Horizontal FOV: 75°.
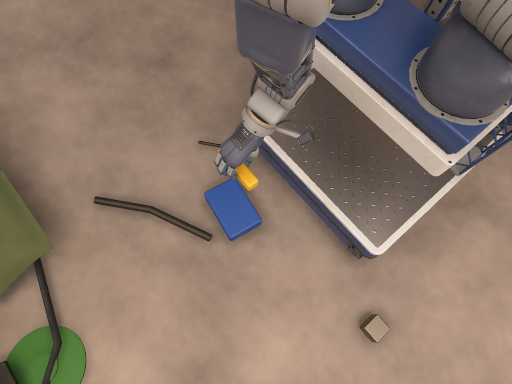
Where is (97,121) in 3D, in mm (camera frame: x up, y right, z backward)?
(258, -580, -1230)

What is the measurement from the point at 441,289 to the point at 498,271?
0.21 m

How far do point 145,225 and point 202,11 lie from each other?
0.97m

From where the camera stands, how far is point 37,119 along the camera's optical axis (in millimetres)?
1222

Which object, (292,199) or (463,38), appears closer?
(463,38)

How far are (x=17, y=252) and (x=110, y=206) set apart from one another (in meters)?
0.28

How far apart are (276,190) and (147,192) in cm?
43.8

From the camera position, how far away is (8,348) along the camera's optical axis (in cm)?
94.5

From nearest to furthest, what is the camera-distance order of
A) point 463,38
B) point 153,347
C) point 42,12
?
point 463,38
point 153,347
point 42,12

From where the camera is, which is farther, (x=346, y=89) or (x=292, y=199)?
(x=292, y=199)

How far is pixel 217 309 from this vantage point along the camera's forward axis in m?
1.01

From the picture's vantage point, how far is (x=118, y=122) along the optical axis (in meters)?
1.23

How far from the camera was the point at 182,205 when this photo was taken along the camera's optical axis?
1.12 m

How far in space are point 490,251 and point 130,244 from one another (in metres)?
1.18

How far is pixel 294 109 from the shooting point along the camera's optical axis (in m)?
1.07

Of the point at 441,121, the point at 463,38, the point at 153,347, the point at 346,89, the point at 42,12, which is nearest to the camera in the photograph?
the point at 463,38

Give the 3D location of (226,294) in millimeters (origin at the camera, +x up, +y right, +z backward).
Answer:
(-313, -90, -1024)

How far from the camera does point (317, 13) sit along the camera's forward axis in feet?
0.76

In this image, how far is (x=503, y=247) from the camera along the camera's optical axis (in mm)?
1118

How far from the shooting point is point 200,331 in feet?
3.22

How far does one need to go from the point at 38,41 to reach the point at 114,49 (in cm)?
30.8

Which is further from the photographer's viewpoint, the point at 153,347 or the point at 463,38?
the point at 153,347

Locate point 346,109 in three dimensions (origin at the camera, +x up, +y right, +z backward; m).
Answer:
(0.265, 0.291, -1.078)
